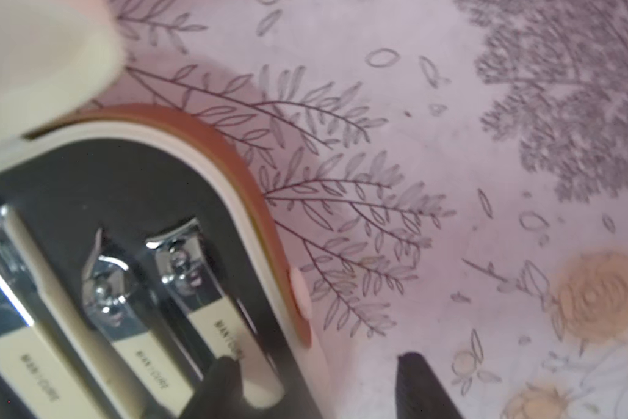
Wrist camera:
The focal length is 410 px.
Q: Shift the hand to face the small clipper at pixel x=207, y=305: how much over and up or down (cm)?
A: 2.7 to the left, 1.3 up
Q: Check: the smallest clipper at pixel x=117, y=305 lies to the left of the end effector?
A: Yes.
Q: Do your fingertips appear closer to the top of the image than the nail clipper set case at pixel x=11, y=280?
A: No.
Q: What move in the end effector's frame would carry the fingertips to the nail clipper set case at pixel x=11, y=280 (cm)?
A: 6.8 to the left, 2.4 up, 0.6 forward
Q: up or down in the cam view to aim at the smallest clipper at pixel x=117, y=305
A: up
